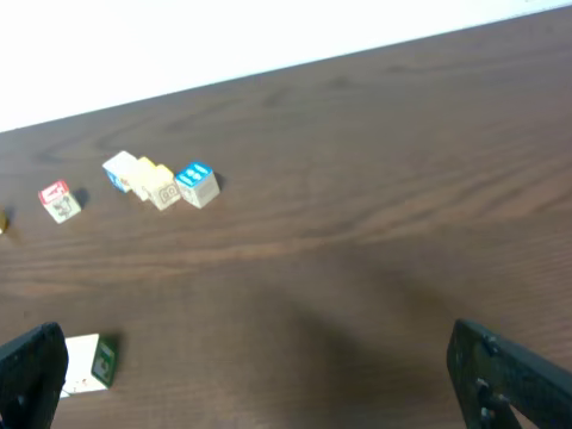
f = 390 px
Is the arm lined up on the blue-marked cube at (x=196, y=179), give or take 47mm?
(1) No
(2) Yes
1

